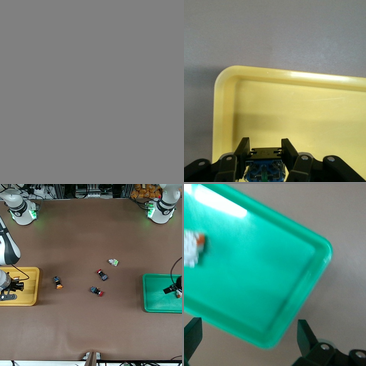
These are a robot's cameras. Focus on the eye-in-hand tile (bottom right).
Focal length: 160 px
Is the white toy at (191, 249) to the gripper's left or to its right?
left
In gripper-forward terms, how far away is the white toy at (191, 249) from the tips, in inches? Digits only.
4.9
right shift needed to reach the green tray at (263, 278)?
Yes.
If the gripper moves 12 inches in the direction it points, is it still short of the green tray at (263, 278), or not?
No.
